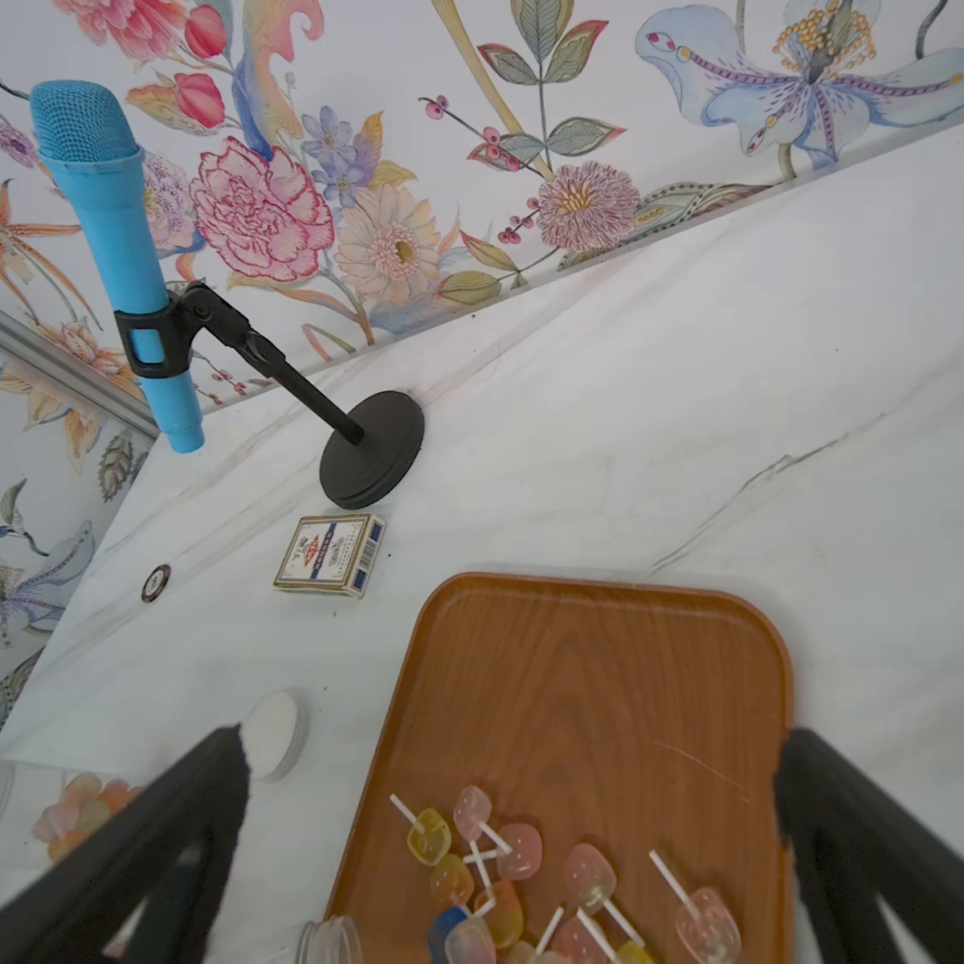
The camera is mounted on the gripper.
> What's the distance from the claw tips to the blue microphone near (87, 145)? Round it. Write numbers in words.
thirty-six centimetres
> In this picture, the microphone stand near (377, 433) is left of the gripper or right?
left
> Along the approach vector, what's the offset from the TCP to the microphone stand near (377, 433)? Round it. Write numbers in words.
thirty-eight centimetres
